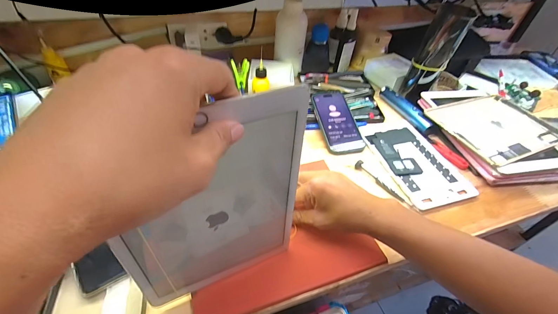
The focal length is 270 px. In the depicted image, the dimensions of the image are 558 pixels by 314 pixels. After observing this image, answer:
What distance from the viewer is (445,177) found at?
47.8cm

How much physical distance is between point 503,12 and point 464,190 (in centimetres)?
66.1

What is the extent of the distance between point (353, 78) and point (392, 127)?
18.7 cm

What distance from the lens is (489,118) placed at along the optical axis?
1.846 ft

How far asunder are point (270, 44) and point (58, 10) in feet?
1.43

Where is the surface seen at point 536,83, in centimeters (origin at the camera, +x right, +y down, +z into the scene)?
(67.3, -19.2, 71.5)

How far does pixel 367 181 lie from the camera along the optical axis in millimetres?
470

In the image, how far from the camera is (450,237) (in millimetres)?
304

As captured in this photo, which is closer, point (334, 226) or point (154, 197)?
point (154, 197)

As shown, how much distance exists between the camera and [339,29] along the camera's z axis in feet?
2.22

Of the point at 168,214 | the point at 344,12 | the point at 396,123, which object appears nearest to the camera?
the point at 168,214

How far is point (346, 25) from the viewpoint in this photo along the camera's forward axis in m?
0.65

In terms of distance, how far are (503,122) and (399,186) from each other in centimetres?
28.3

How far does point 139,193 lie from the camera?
0.11m

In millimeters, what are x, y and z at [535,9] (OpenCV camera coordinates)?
(755, -434, 806)

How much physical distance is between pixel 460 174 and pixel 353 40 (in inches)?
15.23

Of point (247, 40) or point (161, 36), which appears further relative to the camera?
point (247, 40)

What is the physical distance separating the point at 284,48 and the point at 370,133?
0.28 metres

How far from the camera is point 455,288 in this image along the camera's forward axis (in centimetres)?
30.5

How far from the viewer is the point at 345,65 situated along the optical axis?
2.303 ft

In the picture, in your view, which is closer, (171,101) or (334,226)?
(171,101)

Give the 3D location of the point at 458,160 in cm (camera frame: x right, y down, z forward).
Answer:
(32.9, 0.7, 50.1)

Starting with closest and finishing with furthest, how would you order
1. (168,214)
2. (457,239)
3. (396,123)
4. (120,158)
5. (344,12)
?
(120,158) → (457,239) → (168,214) → (396,123) → (344,12)
